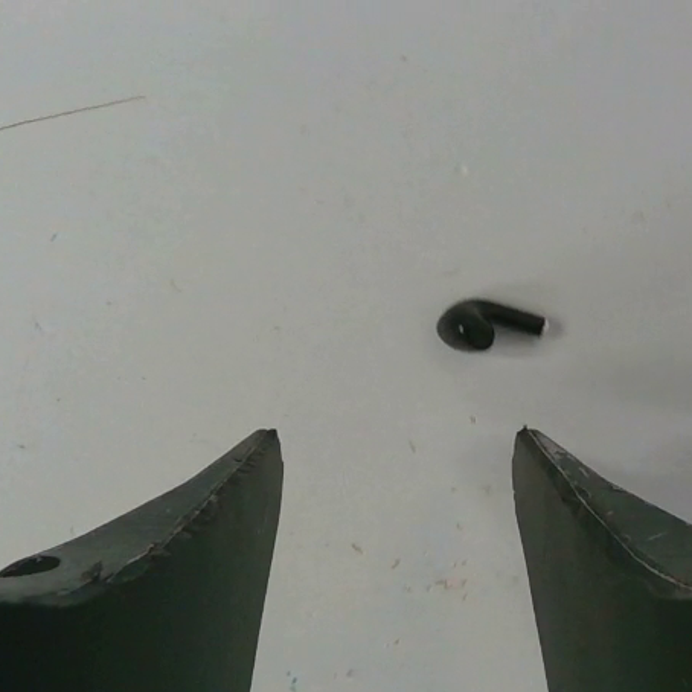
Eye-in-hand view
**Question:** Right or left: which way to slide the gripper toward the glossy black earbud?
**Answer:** right

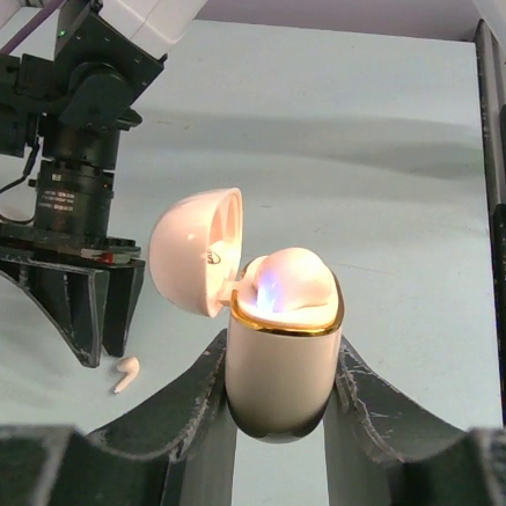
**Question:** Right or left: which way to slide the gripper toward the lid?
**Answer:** left

